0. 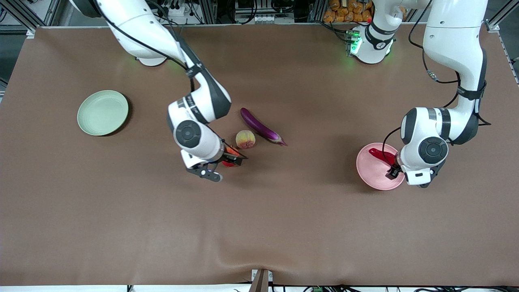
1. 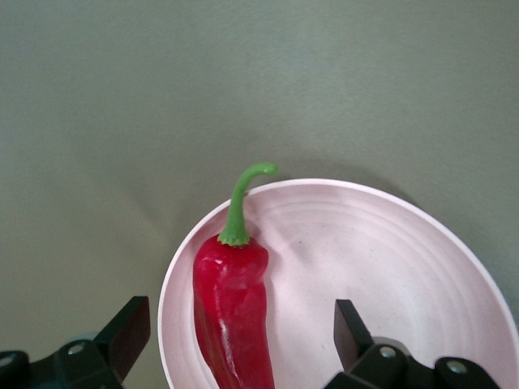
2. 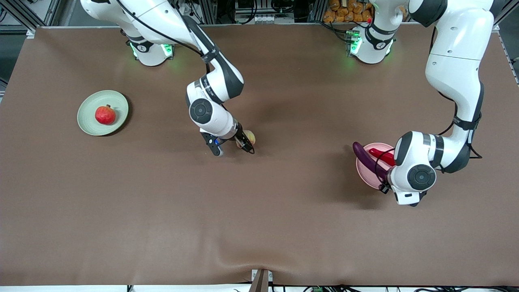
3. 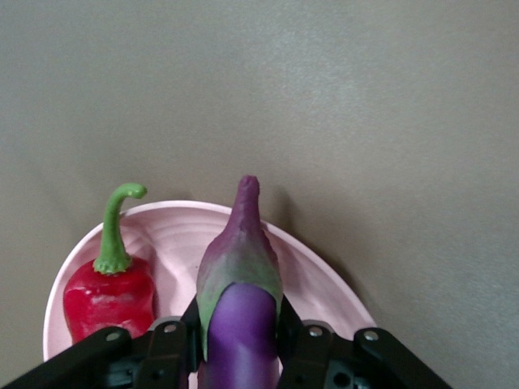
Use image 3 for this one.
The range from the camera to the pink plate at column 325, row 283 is 5.6 inches.
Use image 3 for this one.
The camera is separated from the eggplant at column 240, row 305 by 4.5 inches.
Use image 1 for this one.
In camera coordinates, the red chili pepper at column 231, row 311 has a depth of 6.7 inches.
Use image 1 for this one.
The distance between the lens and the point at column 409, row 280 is 7.0 inches.
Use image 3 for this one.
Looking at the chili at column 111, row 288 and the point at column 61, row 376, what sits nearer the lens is the point at column 61, row 376.
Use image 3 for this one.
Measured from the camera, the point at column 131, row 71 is 6.9 inches away.
